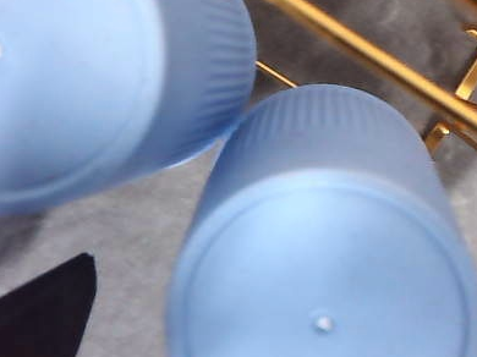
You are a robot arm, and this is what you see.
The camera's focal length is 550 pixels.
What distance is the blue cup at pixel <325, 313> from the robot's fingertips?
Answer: 1.1 in.
